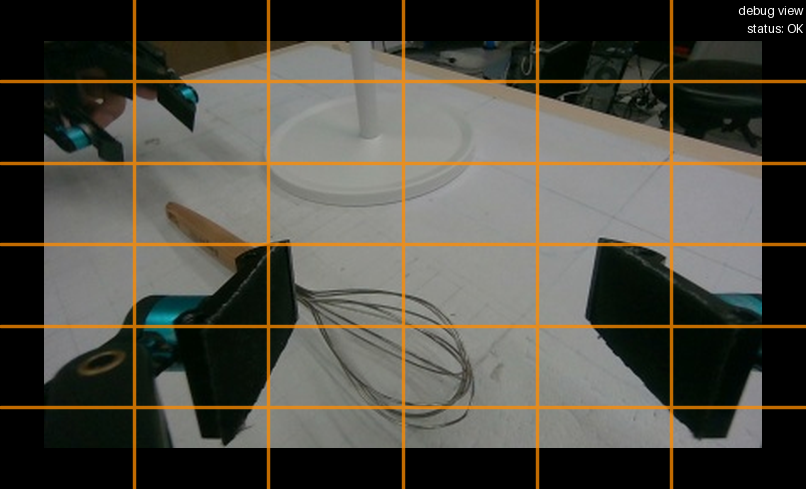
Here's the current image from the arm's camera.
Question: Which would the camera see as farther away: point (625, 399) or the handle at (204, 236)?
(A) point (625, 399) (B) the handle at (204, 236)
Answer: (B)

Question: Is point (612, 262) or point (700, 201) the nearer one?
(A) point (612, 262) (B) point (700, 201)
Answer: (A)

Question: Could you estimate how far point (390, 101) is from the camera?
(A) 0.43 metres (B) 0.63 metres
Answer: (A)

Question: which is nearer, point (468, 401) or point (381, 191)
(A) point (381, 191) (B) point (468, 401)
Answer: (B)

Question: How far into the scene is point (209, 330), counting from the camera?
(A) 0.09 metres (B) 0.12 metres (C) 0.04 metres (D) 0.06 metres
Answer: (D)

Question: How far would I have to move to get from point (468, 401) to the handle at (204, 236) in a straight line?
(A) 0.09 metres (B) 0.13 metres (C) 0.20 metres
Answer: (C)

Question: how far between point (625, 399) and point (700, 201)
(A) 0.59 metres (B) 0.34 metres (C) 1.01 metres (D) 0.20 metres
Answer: (D)

